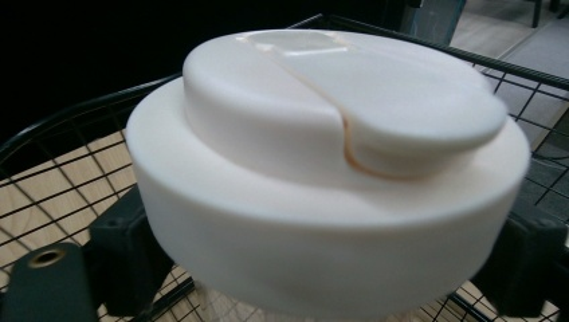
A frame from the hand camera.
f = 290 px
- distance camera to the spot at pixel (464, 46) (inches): 82.0
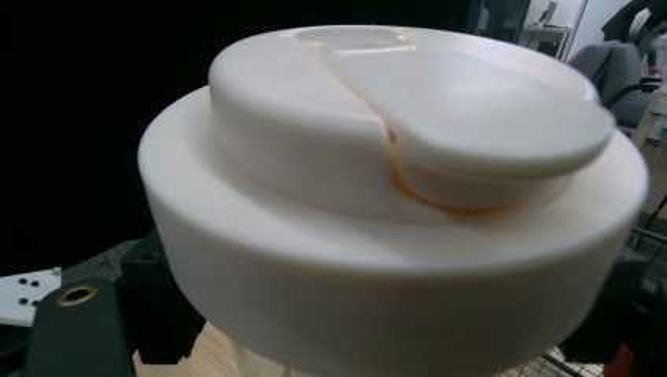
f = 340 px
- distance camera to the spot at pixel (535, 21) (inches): 144.3
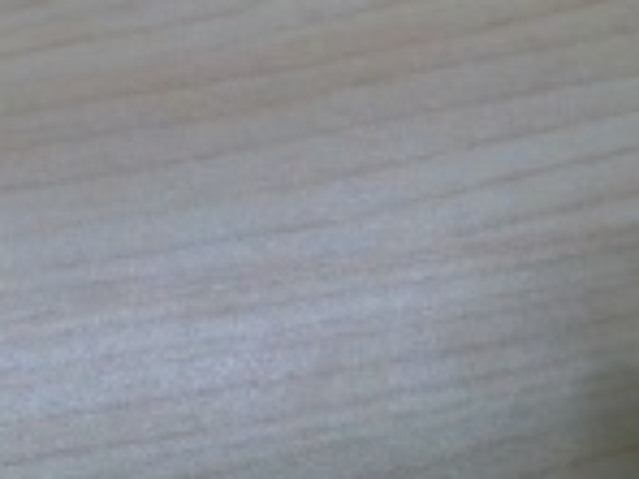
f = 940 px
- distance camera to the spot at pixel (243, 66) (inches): 4.7
